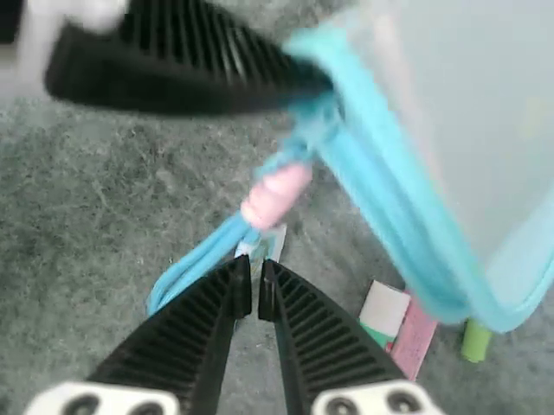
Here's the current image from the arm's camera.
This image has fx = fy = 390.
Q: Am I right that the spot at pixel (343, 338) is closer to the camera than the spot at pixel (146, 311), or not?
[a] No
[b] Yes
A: b
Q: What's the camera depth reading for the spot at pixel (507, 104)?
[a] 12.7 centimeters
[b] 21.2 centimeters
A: b
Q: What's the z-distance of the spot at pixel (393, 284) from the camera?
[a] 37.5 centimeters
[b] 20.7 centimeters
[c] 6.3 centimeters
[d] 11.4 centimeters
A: b
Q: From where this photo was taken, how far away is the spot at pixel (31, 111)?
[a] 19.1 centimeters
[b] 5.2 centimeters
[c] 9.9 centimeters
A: a
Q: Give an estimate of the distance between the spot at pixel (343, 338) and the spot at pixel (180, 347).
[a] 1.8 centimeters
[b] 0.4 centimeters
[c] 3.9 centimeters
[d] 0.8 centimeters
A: c
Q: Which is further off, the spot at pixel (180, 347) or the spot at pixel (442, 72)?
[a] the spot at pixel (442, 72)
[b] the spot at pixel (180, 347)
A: a
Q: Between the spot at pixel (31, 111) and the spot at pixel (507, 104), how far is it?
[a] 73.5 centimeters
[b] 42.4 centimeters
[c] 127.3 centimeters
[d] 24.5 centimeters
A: d
